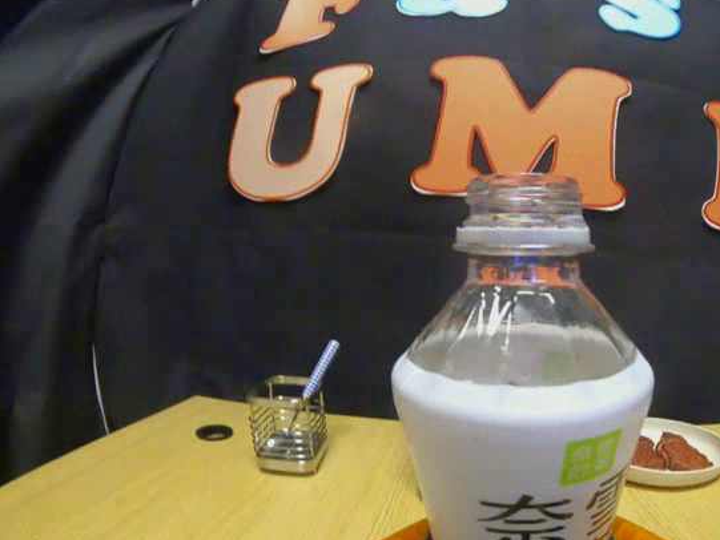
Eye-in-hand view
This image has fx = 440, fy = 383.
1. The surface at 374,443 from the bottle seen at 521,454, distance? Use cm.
46.4
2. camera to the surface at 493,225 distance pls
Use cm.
8.7
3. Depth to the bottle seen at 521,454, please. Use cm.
6.8
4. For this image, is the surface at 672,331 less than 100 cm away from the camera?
yes
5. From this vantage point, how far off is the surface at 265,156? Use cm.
70.6
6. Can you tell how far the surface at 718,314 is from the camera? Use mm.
495
